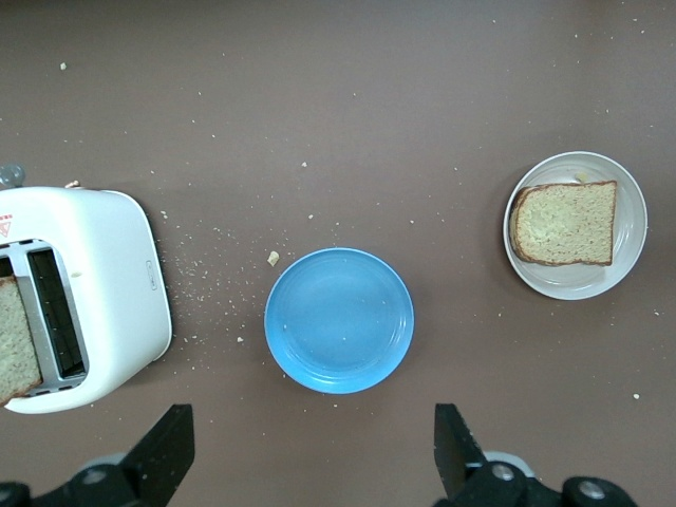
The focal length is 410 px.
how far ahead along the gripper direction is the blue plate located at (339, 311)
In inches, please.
15.4in.

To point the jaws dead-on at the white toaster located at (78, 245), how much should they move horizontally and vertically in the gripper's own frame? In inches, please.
It's 9.4in left and 2.1in up.

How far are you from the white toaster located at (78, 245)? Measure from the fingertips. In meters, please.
That's about 0.335m.

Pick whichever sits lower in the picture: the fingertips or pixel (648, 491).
In the picture, pixel (648, 491) appears lower than the fingertips.

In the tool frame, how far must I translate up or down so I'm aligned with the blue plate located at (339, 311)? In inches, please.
Move 1.7in down.

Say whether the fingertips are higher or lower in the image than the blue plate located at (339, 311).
In the image, the fingertips appear lower than the blue plate located at (339, 311).

